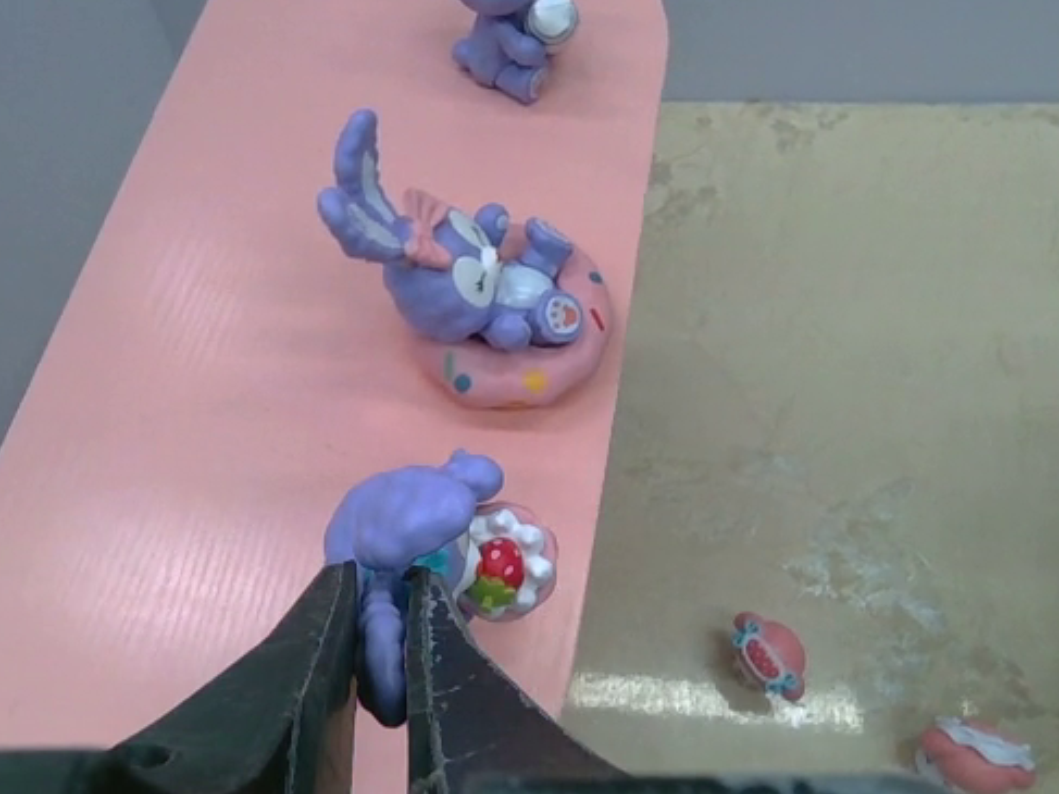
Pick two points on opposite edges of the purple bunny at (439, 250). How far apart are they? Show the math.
True span ≈ 7.7 cm
Endpoints: (337, 185), (575, 337)
Span in pixels = √((575 − 337)² + (337 − 185)²) = 282 px
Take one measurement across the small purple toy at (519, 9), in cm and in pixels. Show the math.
True span ≈ 3.4 cm
Endpoints: (472, 9), (577, 9)
Span in pixels = 577 − 472 = 105 px
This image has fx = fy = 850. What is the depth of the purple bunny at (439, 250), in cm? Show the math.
Distance = focal length × true span / span in pixels = 850 × 7.7 / 282 = 23.2 cm
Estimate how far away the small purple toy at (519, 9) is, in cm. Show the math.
Distance = focal length × true span / span in pixels = 850 × 3.4 / 105 = 27.5 cm
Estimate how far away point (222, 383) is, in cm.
26.0
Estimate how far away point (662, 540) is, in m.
0.601
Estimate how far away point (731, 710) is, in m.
0.550
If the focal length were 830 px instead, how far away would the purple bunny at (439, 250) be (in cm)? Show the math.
Distance = focal length × true span / span in pixels = 830 × 7.7 / 282 = 22.7 cm
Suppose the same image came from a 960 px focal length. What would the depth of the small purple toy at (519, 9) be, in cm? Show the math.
Distance = focal length × true span / span in pixels = 960 × 3.4 / 105 = 31.1 cm
